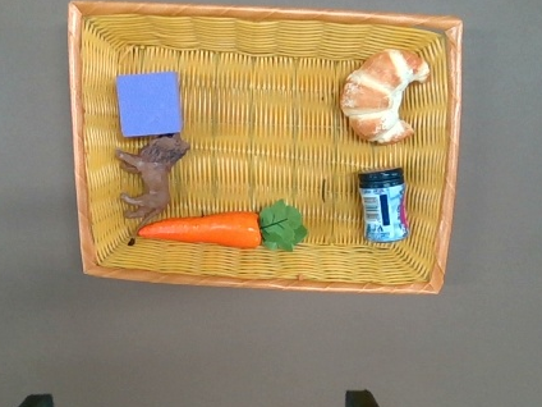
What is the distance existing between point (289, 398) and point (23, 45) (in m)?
0.526

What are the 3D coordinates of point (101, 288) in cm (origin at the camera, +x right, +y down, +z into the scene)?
(-20.6, 10.3, 58.6)

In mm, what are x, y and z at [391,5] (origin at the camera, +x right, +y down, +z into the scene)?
(131, -216, 558)

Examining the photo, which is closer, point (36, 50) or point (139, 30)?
point (139, 30)

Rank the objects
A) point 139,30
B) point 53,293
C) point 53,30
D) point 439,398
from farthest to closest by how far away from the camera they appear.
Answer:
point 439,398 → point 53,293 → point 53,30 → point 139,30

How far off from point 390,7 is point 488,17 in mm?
108

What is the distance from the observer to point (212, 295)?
59.3 centimetres

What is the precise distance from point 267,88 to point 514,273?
0.364m

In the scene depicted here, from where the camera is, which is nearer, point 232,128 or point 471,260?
point 232,128

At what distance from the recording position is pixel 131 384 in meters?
0.603

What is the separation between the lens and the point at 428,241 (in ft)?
1.804

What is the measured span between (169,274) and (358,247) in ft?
0.727

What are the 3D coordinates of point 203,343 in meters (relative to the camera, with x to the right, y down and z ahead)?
(-0.083, 0.173, 0.600)

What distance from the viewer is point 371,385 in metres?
0.618

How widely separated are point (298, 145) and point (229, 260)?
0.152 m

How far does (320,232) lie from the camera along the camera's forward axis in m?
0.588

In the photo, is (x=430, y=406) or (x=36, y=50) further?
(x=430, y=406)

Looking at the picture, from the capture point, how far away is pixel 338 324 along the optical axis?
605 millimetres

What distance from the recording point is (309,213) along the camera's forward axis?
0.584m

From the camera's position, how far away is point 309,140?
0.571m

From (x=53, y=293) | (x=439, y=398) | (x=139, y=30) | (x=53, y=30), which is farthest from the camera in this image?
(x=439, y=398)

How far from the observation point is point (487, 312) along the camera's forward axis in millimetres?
612

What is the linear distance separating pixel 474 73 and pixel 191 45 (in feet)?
1.037
